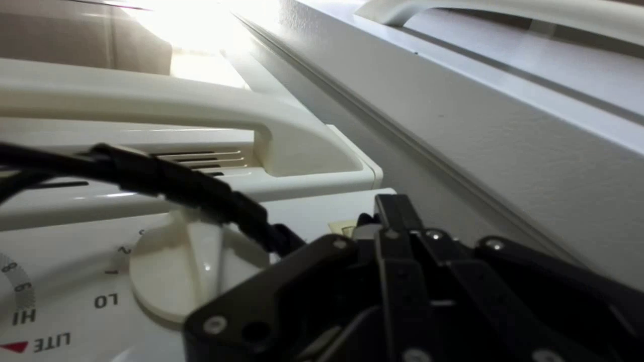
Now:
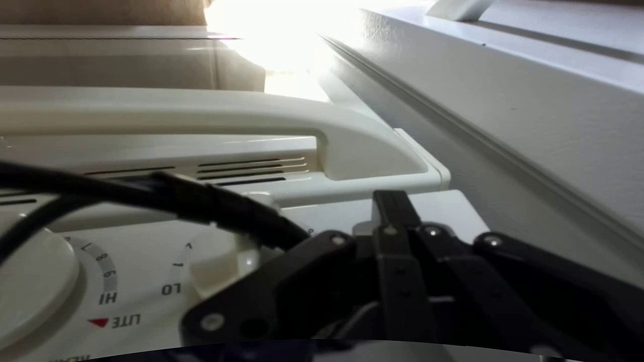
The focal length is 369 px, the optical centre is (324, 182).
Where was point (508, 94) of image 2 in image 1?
[436, 101]
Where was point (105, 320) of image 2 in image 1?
[24, 343]
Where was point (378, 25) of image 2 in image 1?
[307, 18]
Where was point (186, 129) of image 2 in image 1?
[114, 117]
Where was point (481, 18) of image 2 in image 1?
[405, 25]
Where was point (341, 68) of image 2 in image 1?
[263, 54]
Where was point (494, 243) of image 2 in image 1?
on the gripper
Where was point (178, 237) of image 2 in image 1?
[107, 240]
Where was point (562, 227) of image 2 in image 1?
[477, 222]
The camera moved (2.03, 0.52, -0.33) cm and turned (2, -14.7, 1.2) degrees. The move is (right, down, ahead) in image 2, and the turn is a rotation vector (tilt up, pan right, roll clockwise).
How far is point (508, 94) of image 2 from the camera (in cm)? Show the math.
In image 1: (436, 101)
Lens distortion: small
Corrected for the turn = (436, 101) rotated by (-2, 14.7, -1.2) degrees = (548, 102)
Shift in x = 548 - 508 = 40 px
Pixels from centre = 548 - 324 = 224 px
Depth = (focal length * move right - pixels from centre * move ahead) / shift = (369 * 2.03 - 224 * (-0.33)) / 40 = (749.07 - (-73.92)) / 40 = 822.99 / 40 = 20.6 cm
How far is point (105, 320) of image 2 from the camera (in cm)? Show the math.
In image 1: (24, 343)
Lens distortion: small
Corrected for the turn = (24, 343) rotated by (-2, 14.7, -1.2) degrees = (156, 338)
Shift in x = 156 - 105 = 51 px
Pixels from centre = 156 - 324 = -168 px
Depth = (focal length * move right - pixels from centre * move ahead) / shift = (369 * 2.03 - (-168) * (-0.33)) / 51 = (749.07 - 55.44) / 51 = 693.63 / 51 = 13.6 cm
